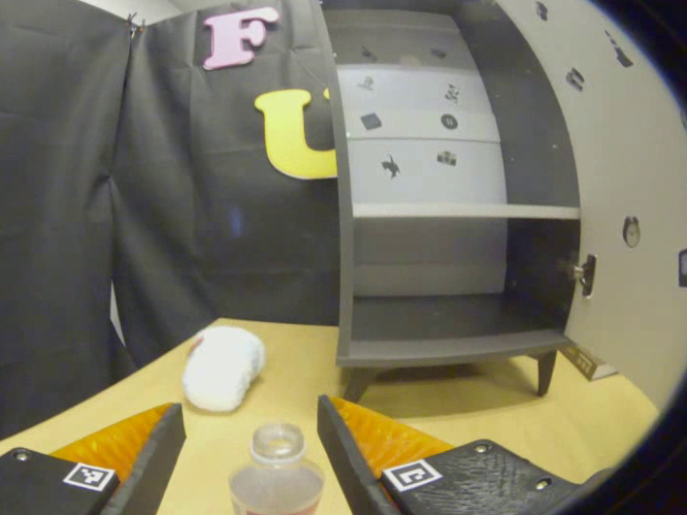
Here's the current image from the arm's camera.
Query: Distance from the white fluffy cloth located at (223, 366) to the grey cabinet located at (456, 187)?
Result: 59.7 centimetres
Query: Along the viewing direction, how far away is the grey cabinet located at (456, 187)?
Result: 63.1 centimetres
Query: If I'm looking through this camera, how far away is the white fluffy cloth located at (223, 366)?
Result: 43.5 centimetres
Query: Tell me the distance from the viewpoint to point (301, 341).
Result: 75.2 centimetres
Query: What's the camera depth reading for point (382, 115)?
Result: 61.8 centimetres
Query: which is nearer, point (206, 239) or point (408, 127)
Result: point (408, 127)
